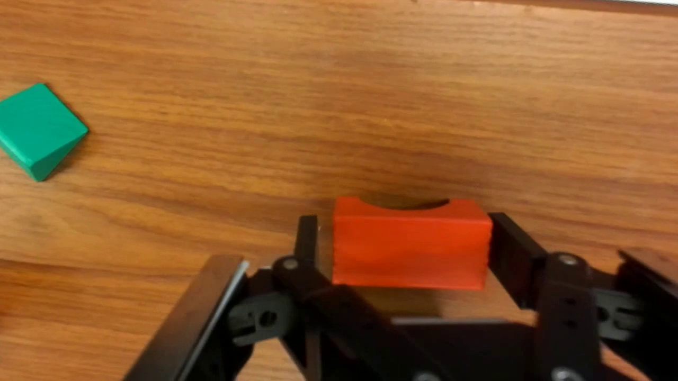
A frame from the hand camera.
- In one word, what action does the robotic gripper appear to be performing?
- Grasping
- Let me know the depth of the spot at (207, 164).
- 0.178 meters
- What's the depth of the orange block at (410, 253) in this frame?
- 0.150 meters
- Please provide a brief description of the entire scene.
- A black mechanical gripper is positioned over a brown wooden surface, with a red-orange block that has a curved notch between its fingers. A green block rests on the surface towards the left side of the view.
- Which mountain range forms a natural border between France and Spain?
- The Pyrenees
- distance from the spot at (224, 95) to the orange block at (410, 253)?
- 0.104 meters
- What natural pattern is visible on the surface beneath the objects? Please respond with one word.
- Woodgrain
